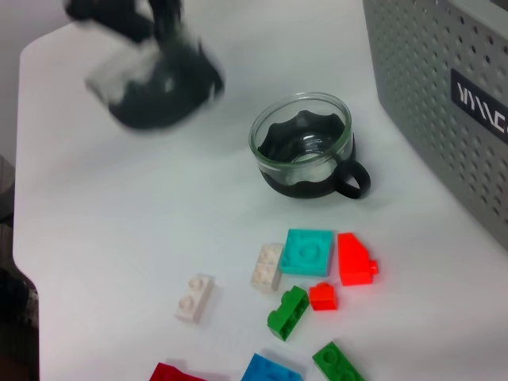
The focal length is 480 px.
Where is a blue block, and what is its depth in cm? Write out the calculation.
Pixel: (307, 249)
Edges: (283, 250), (330, 254)
Size in the image = sqrt((330 - 283)**2 + (254 - 250)**2) = 47 px
Physical size ~ 3.2 cm
Distance from the camera = focal length * physical size / size in the image = 480 * 3.2 / 47 = 32.7 cm
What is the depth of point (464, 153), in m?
0.273
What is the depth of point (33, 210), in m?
0.449
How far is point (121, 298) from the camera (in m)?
0.357
